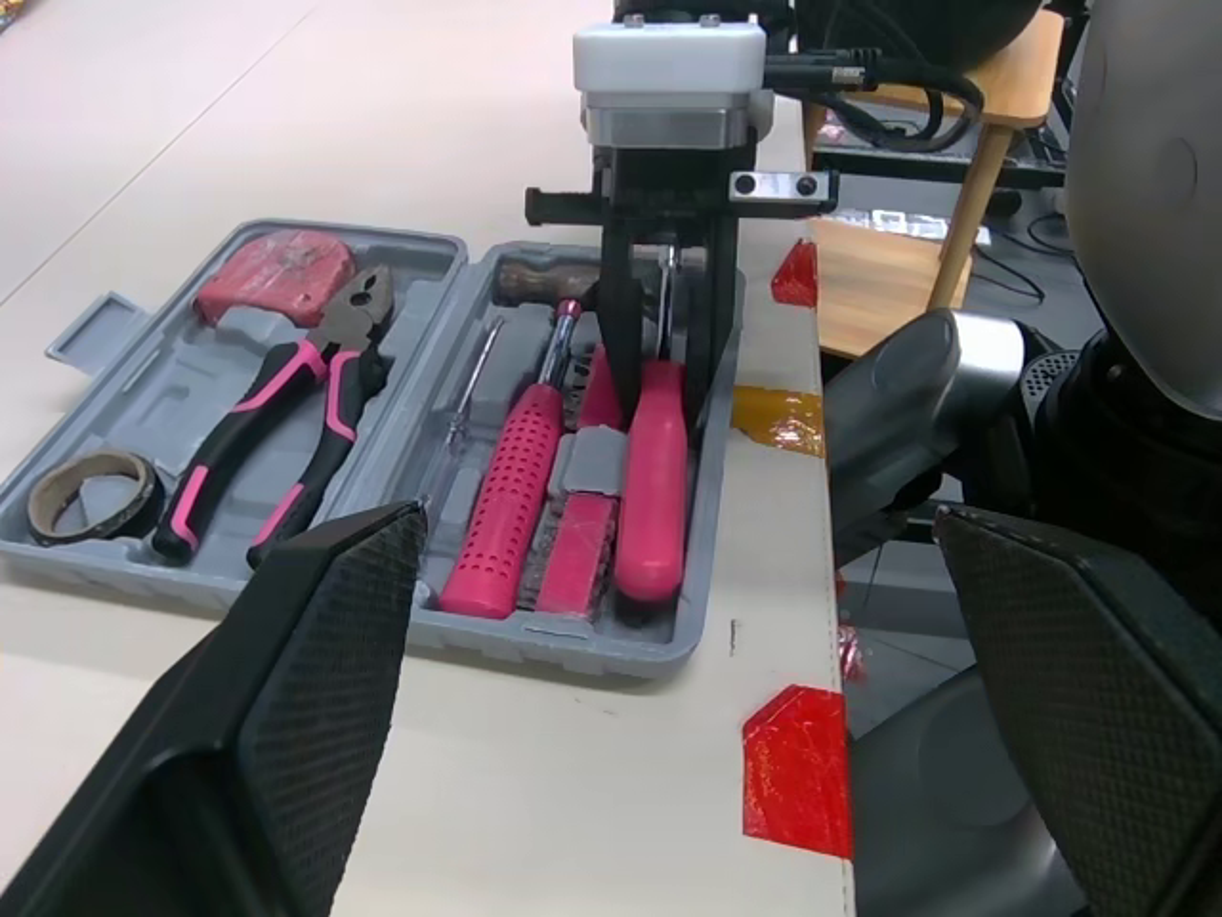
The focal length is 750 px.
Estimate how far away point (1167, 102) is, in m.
0.206
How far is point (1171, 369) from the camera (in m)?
0.239
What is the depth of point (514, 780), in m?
0.216
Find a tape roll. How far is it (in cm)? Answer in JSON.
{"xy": [52, 495], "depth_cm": 27.0}
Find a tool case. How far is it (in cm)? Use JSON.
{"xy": [167, 371], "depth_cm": 32.1}
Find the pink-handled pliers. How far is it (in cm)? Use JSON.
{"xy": [337, 352], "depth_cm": 31.3}
